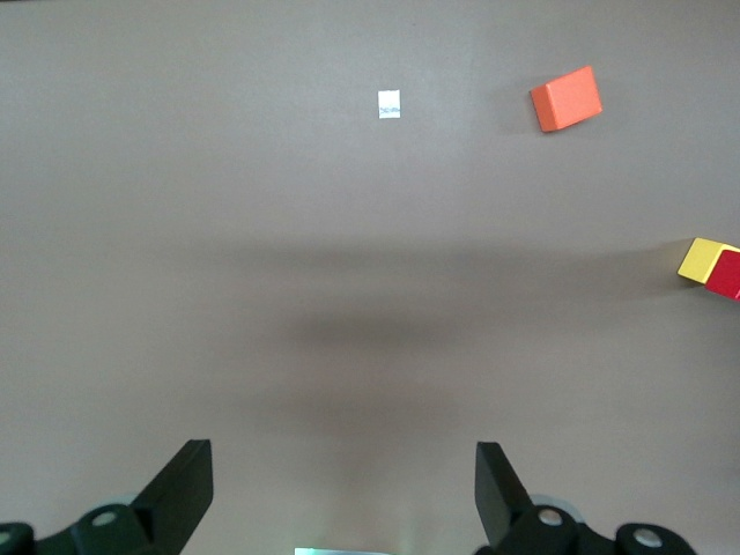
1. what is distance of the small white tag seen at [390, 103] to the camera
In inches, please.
19.9 inches.
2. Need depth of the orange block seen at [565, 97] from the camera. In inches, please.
18.5 inches.
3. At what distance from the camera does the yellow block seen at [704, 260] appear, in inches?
20.5 inches.
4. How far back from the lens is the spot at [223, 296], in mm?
569 millimetres.
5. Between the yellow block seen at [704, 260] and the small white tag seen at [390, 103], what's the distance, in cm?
41.0 centimetres.
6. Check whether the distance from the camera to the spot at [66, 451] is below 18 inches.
No.
